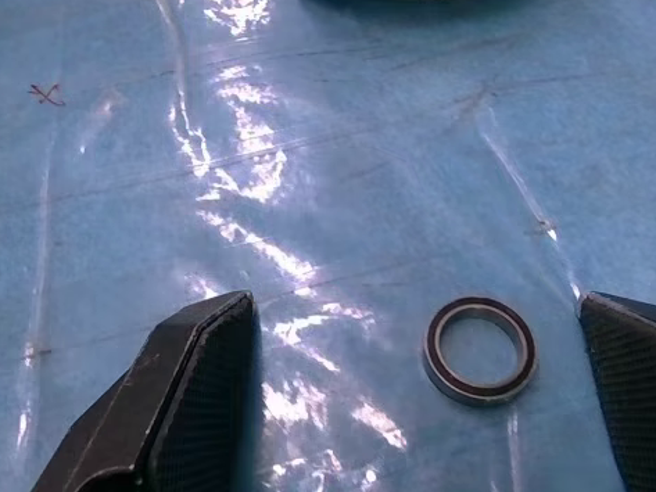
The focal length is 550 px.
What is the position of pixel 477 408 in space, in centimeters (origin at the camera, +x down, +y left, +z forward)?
(2.9, -2.7, 9.5)

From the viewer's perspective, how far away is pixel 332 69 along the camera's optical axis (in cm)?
15.3

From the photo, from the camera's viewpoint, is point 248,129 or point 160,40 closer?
point 248,129

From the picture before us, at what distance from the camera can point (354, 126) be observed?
13.9 centimetres

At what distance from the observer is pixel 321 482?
9.0cm

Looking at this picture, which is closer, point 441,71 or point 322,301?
point 322,301

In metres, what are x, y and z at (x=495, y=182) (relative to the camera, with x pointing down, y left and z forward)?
(-0.015, -0.039, 0.125)

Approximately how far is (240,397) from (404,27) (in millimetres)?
118

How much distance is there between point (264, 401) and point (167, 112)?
0.084 metres

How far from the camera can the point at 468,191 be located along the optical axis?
12.4 cm

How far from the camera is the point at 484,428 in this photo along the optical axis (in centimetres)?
9.3

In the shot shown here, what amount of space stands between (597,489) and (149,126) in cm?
12.7

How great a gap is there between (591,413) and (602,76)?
0.314 feet

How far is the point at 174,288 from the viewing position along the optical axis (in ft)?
0.372

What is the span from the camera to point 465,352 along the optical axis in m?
0.101

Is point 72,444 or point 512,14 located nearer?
point 72,444

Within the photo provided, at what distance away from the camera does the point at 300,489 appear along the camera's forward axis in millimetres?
89

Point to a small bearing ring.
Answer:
[479, 347]
